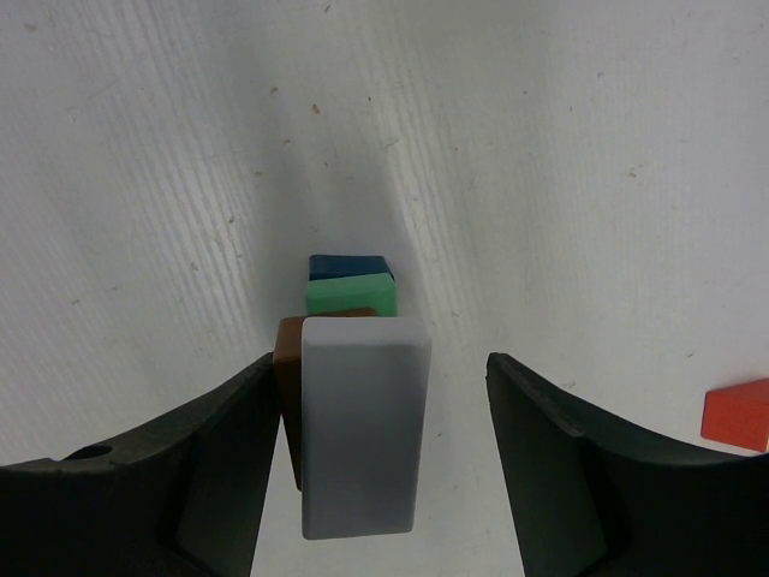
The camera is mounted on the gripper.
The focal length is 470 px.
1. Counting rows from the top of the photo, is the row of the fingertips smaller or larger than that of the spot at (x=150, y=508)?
smaller
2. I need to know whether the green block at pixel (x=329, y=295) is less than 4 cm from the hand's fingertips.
yes
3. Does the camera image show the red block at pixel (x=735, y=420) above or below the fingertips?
below
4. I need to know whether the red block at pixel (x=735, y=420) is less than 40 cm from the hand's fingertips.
yes
